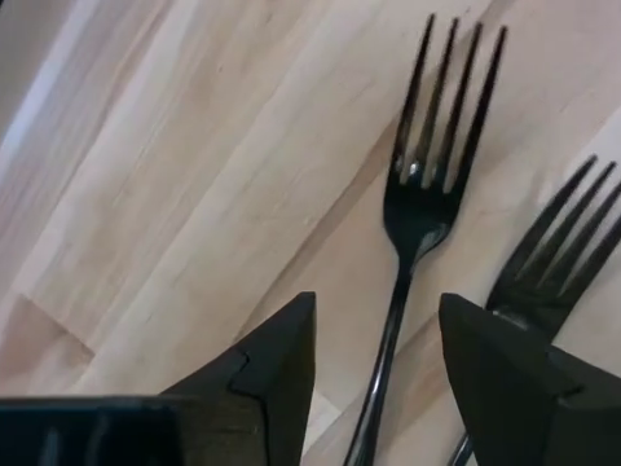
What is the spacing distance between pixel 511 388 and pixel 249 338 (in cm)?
4.7

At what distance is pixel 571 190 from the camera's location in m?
0.122

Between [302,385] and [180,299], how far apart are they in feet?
0.292

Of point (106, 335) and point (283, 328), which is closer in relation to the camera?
point (283, 328)

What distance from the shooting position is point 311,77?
0.440 feet

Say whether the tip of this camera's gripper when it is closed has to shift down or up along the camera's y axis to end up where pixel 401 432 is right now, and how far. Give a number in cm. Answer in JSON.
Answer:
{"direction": "down", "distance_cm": 5.2}

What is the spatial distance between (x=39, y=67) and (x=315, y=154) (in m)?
0.103

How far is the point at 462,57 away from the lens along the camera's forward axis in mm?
124

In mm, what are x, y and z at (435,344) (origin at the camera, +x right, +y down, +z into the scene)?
(43, 38, 140)

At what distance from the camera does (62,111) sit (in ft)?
0.509

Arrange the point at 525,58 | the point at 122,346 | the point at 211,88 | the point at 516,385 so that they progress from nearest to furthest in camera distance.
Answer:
the point at 516,385
the point at 525,58
the point at 211,88
the point at 122,346

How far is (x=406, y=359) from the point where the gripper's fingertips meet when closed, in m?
0.045

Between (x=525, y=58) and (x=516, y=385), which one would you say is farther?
(x=525, y=58)

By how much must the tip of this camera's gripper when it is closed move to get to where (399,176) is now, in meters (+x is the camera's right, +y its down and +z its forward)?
(0.010, -0.038, 0.024)

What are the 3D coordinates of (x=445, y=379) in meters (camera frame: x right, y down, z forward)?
(0.047, 0.051, 0.142)

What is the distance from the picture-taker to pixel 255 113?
14.0 cm

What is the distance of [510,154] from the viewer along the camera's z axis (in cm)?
12.5

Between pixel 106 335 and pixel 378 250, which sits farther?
pixel 106 335

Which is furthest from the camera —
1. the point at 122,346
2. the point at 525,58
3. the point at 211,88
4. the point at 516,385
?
the point at 122,346

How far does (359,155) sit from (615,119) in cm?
7.7

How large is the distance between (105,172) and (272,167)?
0.062 m

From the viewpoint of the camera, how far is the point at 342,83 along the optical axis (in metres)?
0.132

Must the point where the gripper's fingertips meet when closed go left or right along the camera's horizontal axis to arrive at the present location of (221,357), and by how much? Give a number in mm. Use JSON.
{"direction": "left", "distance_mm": 33}

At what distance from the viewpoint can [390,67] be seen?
128 mm

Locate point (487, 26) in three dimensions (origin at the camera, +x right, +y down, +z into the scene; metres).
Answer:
(0.052, -0.061, 0.121)

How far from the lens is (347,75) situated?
0.132 meters

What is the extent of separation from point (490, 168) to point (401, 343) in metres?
0.065
